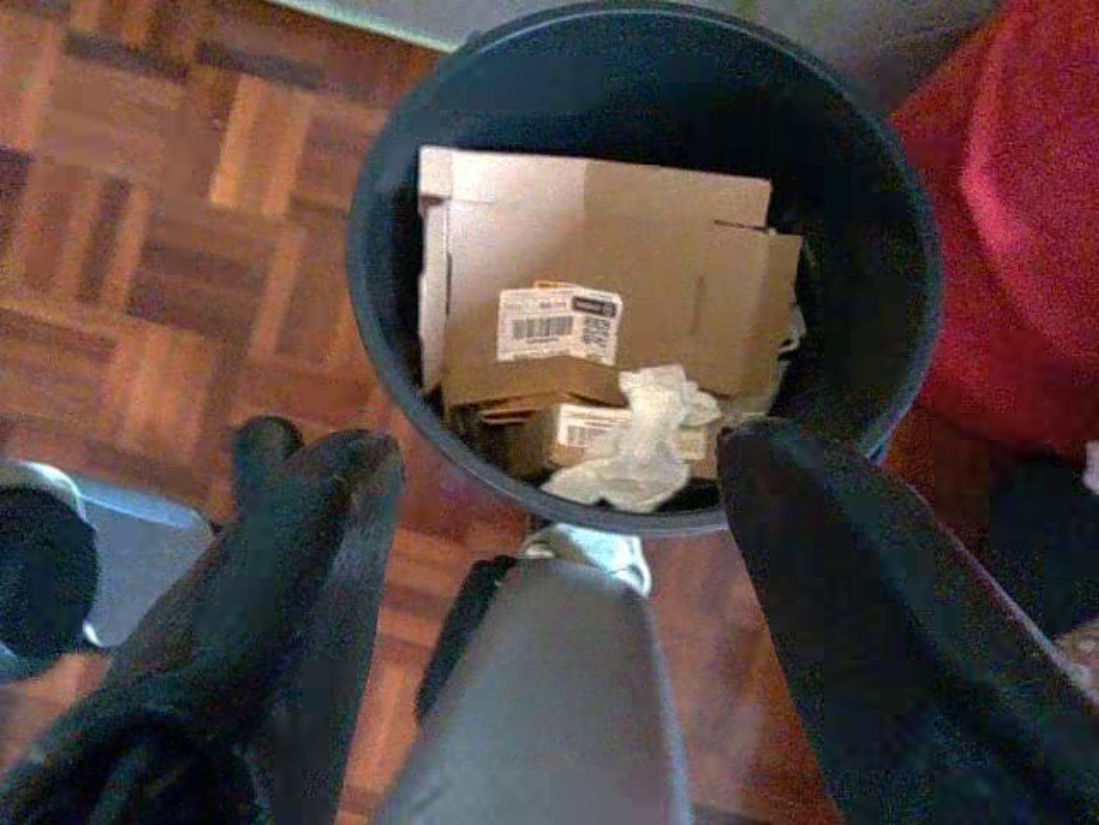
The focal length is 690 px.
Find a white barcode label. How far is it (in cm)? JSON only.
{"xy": [574, 322], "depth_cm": 43.1}
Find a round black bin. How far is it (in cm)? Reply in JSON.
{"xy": [661, 85], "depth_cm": 42.6}
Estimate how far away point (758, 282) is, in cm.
42.3
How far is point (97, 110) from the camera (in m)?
0.665
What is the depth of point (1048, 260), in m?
0.357
